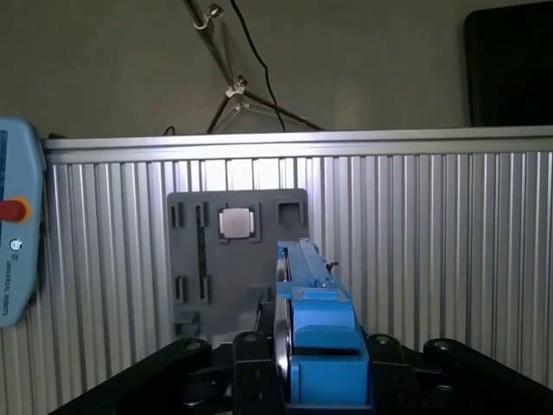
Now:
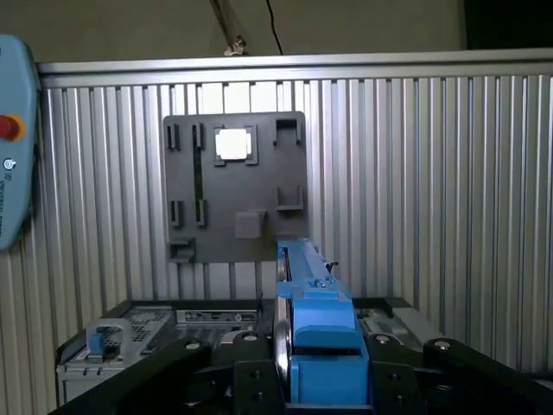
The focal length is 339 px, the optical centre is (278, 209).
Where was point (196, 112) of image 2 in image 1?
[200, 189]
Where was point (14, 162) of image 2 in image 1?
[20, 243]
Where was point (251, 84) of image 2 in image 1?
[253, 160]
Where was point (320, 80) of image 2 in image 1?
[322, 157]
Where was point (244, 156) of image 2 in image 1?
[247, 235]
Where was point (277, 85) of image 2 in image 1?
[280, 161]
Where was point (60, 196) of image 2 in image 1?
[65, 271]
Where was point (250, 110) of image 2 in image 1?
[252, 187]
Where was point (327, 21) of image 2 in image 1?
[327, 54]
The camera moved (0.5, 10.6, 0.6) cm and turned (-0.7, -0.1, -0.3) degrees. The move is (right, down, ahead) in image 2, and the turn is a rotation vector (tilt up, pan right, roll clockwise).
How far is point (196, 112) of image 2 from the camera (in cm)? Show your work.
In image 1: (200, 189)
Lens distortion: small
With the camera's turn undone = (200, 189) rotated by (0.7, 0.1, 0.3) degrees = (201, 184)
Disparity in y = 184 - 112 = 72 px
Pixels from centre = 184 - 209 = -25 px
Depth = (focal length · move down - pixels from centre · move ahead) / disparity = (339 · 10.6 - (-25) · 0.6) / 72 = (3593.4 - (-15)) / 72 = 3608.4 / 72 = 50.1 cm
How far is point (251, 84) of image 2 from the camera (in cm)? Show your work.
In image 1: (253, 160)
Lens distortion: small
With the camera's turn undone = (253, 160) rotated by (0.7, 0.1, 0.3) degrees = (254, 156)
Disparity in y = 156 - 84 = 72 px
Pixels from centre = 156 - 209 = -53 px
Depth = (focal length · move down - pixels from centre · move ahead) / disparity = (339 · 10.6 - (-53) · 0.6) / 72 = (3593.4 - (-31.8)) / 72 = 3625.2 / 72 = 50.3 cm
